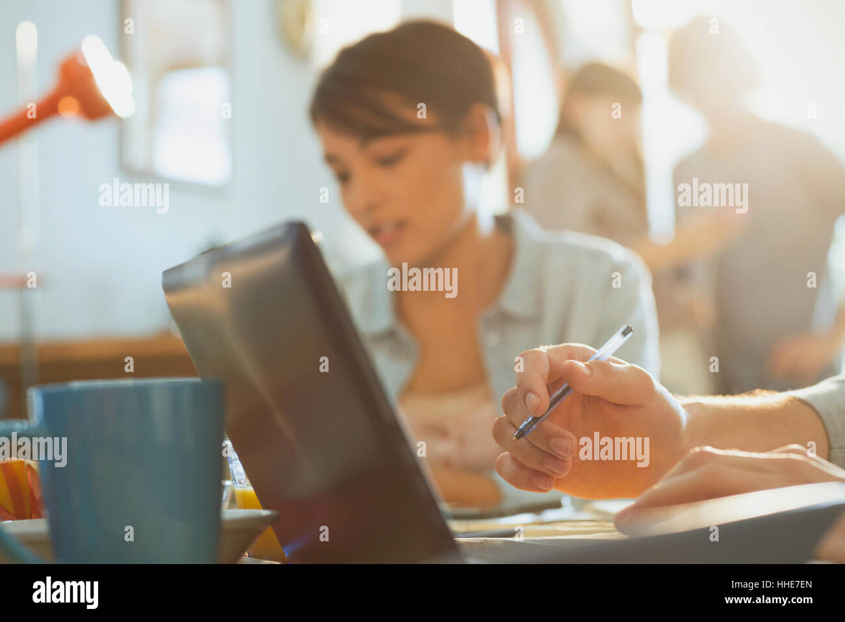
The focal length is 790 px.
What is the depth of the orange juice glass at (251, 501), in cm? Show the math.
Endpoints: (225, 440), (281, 562)
Actual span ≈ 8.6 cm
Apparent span = √((281 − 225)² + (562 − 440)²) = 134 px
Distance from the camera = focal length × actual span / apparent span = 790 × 8.6 / 134 = 50.7 cm
